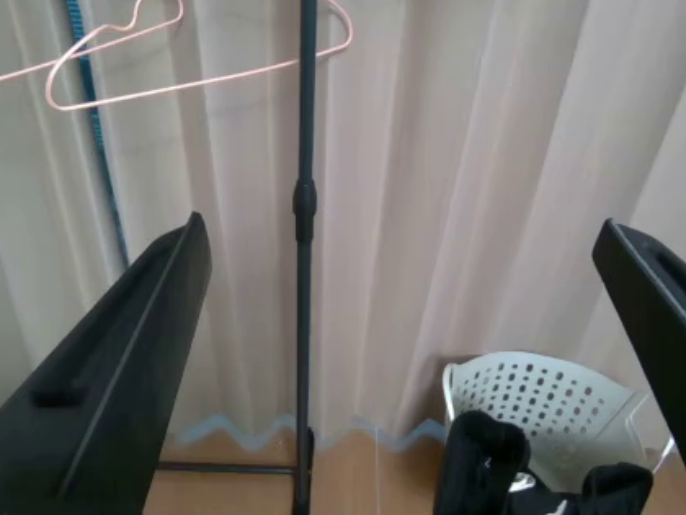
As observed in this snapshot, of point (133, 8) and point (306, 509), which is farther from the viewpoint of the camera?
point (306, 509)

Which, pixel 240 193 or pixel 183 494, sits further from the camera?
pixel 183 494

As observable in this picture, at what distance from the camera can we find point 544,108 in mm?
854

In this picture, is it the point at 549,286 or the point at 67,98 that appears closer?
the point at 67,98

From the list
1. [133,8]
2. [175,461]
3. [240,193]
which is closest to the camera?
[133,8]

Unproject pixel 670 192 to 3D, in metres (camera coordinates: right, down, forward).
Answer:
(0.594, -0.119, 0.935)

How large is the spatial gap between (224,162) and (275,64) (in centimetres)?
18.6

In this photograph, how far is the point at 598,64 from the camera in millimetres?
801

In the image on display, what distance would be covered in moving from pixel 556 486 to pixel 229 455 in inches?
32.55

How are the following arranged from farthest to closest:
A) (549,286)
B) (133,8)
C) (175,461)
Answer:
(175,461) > (549,286) > (133,8)

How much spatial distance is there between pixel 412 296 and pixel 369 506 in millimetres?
539

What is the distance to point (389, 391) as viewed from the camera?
4.315 feet

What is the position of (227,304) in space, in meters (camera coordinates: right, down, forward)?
(-0.236, 0.098, 1.102)

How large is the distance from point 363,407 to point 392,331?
12.50 inches

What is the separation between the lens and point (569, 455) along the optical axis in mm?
1293

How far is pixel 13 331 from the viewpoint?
1241mm

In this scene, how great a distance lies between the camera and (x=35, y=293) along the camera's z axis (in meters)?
1.105

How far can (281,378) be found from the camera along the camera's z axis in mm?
1322

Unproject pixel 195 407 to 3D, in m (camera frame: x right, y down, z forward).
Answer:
(-0.371, 0.379, 1.346)

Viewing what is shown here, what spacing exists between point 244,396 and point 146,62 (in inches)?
30.38

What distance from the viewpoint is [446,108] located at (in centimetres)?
86.2

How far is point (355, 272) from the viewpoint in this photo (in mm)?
1105

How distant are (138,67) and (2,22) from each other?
20.0cm
